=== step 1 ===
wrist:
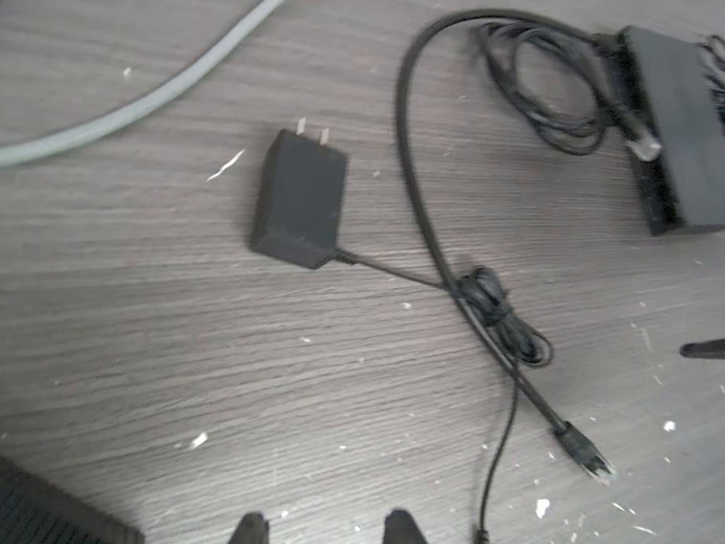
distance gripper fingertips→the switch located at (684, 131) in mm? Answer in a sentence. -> The separation between the fingertips and the switch located at (684, 131) measures 423 mm.
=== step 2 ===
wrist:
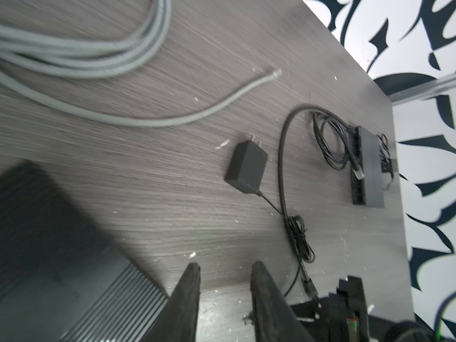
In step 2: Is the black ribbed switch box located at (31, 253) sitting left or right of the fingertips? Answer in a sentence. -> Compared with the jaws, the black ribbed switch box located at (31, 253) is off to the left.
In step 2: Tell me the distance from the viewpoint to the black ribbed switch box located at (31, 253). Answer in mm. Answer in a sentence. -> Relative to the camera, the black ribbed switch box located at (31, 253) sits at a depth of 111 mm.
